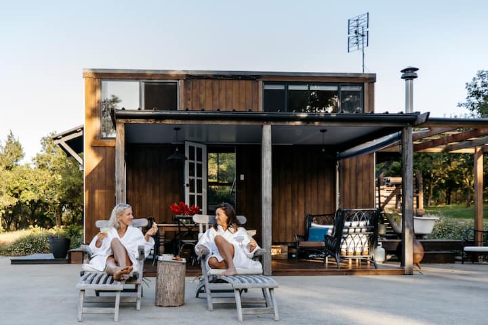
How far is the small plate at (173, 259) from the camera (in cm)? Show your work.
Endpoints: (157, 258), (185, 260)
Physical size ≈ 30.2 cm
Size in the image = √((185 - 157)² + (260 - 258)²) = 28 px
Focal length ≈ 530 px
Distance from the camera = focal length · physical size / size in the image = 530 · 30.2 / 28 = 571.6 cm
